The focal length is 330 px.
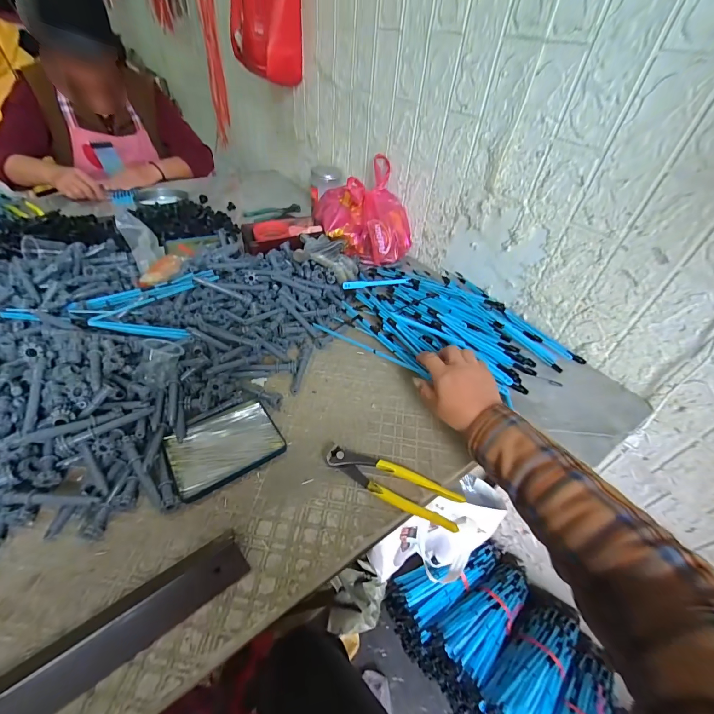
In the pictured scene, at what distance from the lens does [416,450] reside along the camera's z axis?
1.440 ft

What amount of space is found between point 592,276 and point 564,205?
118mm

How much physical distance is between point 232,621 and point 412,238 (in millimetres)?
762

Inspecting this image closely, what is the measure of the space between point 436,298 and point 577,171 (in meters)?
0.277

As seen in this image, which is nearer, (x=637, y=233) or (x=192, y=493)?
(x=192, y=493)

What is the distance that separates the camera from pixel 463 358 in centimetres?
44.4

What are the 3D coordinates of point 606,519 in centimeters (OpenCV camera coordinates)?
(20.3, 13.3, 27.3)

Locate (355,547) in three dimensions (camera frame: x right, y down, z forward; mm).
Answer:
(-1, 200, 352)

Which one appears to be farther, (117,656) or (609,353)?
(609,353)

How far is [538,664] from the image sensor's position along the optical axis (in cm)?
69.6

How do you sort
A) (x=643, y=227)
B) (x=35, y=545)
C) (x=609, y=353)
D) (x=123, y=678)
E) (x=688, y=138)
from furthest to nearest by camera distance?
(x=609, y=353), (x=643, y=227), (x=688, y=138), (x=35, y=545), (x=123, y=678)

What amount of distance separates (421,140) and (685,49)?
1.318 feet

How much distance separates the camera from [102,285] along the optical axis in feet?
1.894

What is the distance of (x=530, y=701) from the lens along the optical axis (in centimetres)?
65.3

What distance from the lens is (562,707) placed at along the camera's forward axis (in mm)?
675

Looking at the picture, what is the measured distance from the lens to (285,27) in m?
0.809

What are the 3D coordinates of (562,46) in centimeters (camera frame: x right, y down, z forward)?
(27.5, -41.5, 44.8)

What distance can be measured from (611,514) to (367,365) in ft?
1.200

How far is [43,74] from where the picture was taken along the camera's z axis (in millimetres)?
889

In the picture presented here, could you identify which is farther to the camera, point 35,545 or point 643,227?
point 643,227

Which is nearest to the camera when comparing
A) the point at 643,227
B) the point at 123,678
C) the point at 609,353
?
the point at 123,678

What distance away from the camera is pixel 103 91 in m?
0.962
